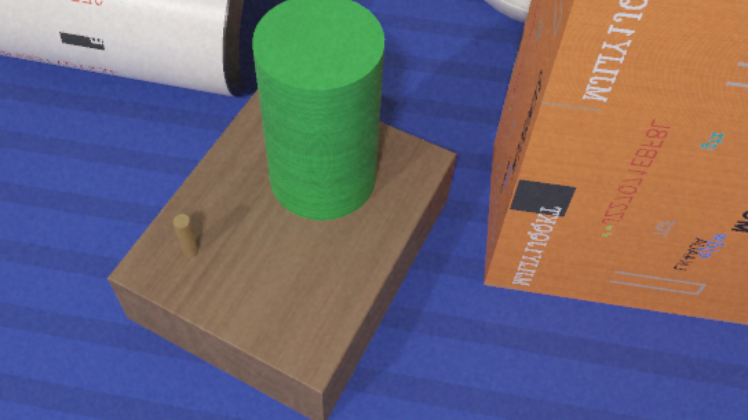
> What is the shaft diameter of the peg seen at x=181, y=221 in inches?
0.2 in.
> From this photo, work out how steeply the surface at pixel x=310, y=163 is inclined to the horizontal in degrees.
90 degrees.
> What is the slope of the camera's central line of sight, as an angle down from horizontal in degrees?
58 degrees.
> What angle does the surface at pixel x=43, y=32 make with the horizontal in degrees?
79 degrees.
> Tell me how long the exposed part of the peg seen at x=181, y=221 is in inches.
0.8 in.
